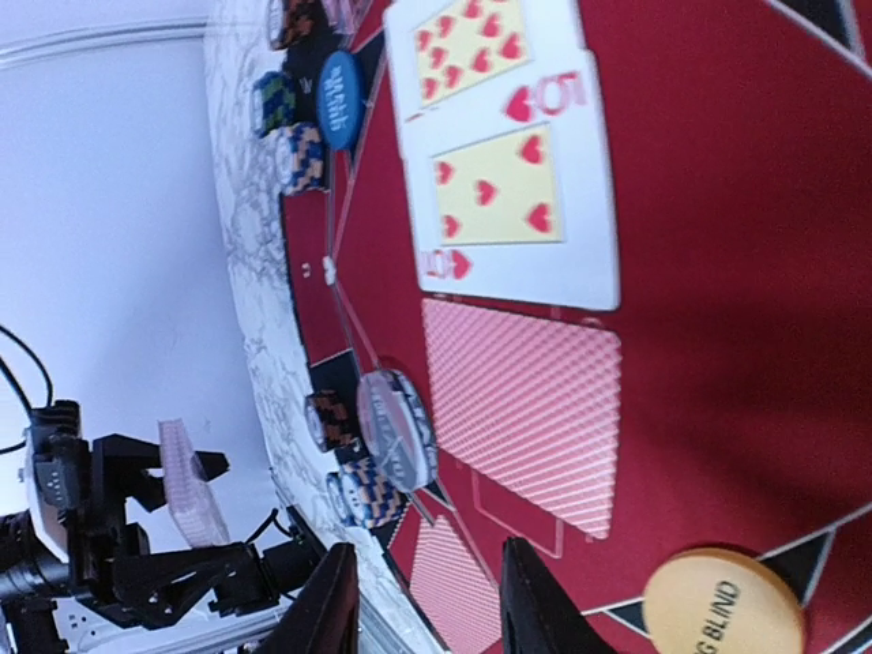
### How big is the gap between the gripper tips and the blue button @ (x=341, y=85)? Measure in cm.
19.6 centimetres

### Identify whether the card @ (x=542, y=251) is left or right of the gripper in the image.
right

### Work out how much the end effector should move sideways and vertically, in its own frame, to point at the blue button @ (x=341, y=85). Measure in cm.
left: 3.9 centimetres and up: 10.1 centimetres

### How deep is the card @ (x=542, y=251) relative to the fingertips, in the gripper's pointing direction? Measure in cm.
5.6 centimetres

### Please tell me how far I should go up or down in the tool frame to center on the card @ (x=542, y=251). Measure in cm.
up: 5.1 centimetres

